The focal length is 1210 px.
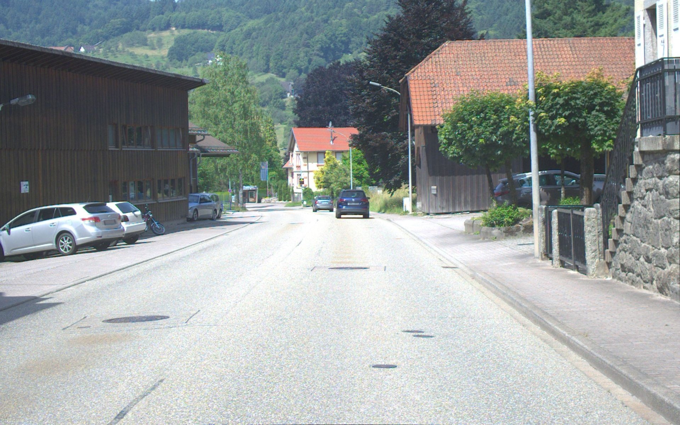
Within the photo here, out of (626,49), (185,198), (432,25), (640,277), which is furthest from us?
(432,25)

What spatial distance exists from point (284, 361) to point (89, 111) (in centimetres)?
3822

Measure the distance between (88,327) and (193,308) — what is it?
2.06 meters

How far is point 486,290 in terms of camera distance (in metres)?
18.4

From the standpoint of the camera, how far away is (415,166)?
245 feet

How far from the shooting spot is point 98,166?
48.5m

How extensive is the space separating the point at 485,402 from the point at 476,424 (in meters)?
0.93

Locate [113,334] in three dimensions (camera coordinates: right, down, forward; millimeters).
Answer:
(-2454, 1376, 13255)

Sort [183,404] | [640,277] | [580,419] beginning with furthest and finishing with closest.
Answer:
1. [640,277]
2. [183,404]
3. [580,419]

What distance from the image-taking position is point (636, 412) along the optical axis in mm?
8510

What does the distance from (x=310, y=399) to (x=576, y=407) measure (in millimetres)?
1931

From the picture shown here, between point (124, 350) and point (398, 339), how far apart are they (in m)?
2.80

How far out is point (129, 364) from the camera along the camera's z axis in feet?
35.2

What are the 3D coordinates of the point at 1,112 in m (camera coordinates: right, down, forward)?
(-11.28, -3.19, 40.67)

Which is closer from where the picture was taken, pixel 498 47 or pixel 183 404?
pixel 183 404

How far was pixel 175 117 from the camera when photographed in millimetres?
57536

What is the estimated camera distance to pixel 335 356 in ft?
36.7

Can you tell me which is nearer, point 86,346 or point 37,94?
point 86,346

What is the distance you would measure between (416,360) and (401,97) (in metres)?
65.0

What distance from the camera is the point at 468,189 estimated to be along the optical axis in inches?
2394

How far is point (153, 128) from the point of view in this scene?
54.9 m

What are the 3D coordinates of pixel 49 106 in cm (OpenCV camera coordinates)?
(-1049, -367, 4412)

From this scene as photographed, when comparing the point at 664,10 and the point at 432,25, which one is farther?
the point at 432,25
